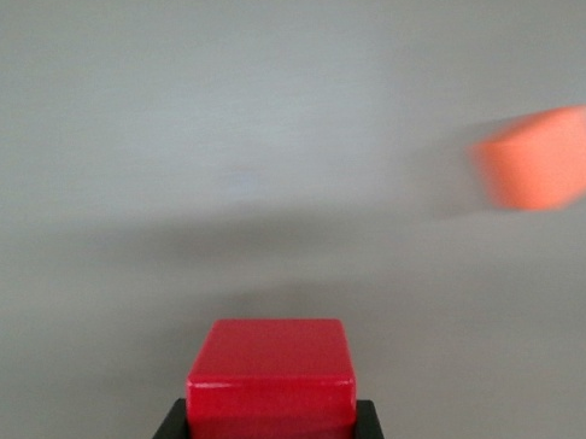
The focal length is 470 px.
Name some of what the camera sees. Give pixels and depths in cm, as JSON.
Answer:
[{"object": "red block", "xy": [270, 369], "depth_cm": 13.8}]

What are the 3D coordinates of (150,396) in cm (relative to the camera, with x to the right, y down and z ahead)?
(-9.9, 12.2, 31.7)

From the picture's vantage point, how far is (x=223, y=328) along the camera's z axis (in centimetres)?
17.4

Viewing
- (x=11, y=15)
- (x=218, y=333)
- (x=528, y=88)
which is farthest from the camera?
(x=528, y=88)

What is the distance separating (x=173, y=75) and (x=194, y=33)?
28mm

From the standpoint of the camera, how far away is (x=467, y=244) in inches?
12.67

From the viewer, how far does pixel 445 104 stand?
30.8 centimetres

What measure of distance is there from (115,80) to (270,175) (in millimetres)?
110

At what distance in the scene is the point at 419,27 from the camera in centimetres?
30.1

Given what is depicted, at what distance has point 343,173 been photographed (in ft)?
1.01

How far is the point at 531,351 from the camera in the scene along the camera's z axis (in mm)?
337

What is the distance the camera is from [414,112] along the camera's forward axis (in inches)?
12.08

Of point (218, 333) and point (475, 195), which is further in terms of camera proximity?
point (475, 195)

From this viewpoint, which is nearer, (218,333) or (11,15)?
(218,333)

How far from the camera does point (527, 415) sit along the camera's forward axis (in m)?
0.34

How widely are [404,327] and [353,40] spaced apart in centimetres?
19.5

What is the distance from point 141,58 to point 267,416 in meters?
0.23

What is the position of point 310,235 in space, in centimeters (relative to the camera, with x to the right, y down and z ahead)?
(1.2, 1.1, 31.2)
